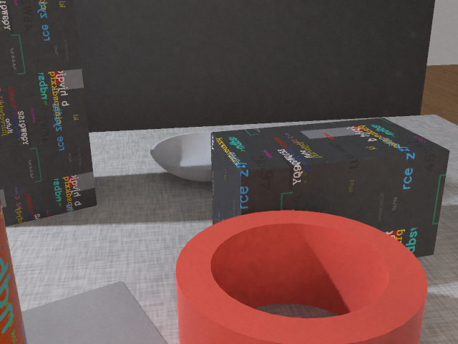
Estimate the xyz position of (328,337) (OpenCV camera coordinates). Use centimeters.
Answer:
(3.5, 5.7, 17.8)

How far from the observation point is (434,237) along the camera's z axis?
318 millimetres

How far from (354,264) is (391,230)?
69 millimetres

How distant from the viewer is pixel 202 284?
20.9 centimetres

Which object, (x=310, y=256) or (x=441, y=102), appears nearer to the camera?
(x=310, y=256)

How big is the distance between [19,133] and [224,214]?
0.497ft

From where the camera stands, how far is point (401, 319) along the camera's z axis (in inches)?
7.38

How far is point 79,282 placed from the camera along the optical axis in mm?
298

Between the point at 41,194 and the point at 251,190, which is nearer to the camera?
the point at 251,190

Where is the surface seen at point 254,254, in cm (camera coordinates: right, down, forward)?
(1.3, 4.1, 26.1)

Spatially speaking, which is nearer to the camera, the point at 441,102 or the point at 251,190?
the point at 251,190

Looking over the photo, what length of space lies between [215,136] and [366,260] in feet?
0.421

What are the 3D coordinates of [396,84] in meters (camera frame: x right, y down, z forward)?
(0.219, -0.113, 0.672)

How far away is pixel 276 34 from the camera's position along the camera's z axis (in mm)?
624

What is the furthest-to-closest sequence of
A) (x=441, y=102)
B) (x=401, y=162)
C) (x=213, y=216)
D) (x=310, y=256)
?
(x=441, y=102), (x=213, y=216), (x=401, y=162), (x=310, y=256)

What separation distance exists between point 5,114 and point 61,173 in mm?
57

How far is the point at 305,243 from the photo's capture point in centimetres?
26.2

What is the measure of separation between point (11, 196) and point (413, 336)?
0.917 feet

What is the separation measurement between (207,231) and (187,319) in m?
0.057

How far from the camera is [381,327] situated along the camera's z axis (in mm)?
183

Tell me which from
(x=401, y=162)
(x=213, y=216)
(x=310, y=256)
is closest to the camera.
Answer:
(x=310, y=256)

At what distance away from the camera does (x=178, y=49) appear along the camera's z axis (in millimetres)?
613

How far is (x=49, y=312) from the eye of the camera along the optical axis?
0.888ft
